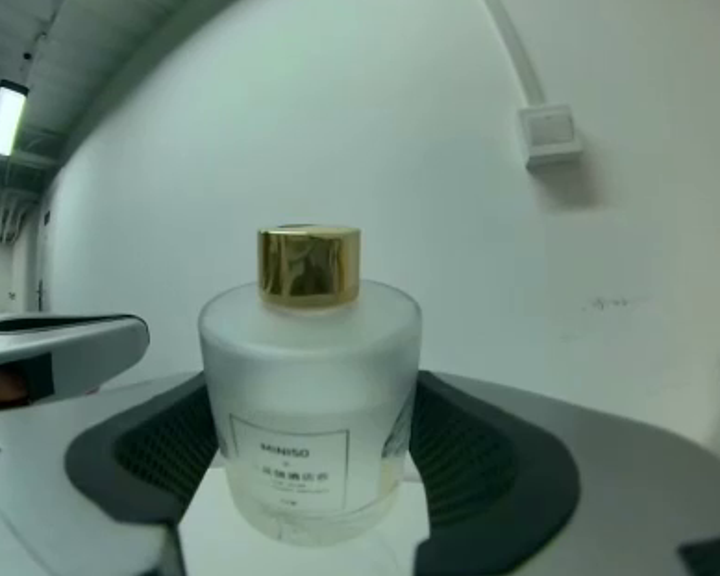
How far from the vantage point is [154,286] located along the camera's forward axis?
785 millimetres

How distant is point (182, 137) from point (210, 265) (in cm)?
48.1

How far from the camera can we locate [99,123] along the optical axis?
1098mm

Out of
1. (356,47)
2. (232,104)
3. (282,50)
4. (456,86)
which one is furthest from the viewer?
(232,104)

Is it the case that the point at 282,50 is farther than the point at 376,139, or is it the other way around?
the point at 282,50

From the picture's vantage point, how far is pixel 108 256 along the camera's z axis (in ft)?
3.110

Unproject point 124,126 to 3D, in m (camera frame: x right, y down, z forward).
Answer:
(-1.147, -0.756, 0.916)

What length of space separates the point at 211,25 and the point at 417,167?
1032 millimetres

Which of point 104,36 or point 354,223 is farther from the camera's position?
point 104,36

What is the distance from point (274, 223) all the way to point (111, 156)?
1225mm

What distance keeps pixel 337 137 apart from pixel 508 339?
0.485 metres

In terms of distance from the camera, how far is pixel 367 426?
88 mm

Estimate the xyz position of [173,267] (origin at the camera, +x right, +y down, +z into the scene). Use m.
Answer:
(-0.569, -0.044, 0.738)

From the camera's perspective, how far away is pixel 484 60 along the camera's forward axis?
400 mm

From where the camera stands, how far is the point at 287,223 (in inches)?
22.52

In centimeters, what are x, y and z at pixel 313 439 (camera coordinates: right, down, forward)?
(-1.3, 4.6, 8.1)

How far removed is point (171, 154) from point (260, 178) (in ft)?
1.543

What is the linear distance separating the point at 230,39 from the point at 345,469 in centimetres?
110.8

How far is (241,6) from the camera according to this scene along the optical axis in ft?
1.997

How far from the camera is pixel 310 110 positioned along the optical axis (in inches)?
21.14

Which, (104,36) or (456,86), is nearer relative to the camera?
(456,86)

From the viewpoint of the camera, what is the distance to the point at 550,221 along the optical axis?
39.8 cm

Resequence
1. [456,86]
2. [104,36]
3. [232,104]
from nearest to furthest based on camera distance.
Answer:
[456,86], [232,104], [104,36]
